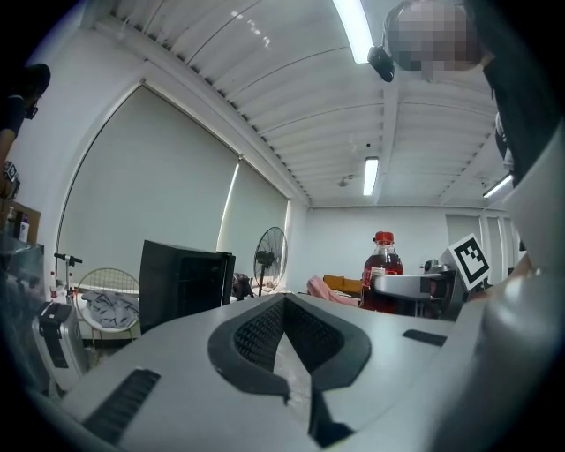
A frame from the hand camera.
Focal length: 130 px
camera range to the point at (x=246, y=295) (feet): 6.1
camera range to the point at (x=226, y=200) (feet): 6.1
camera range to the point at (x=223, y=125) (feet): 5.0
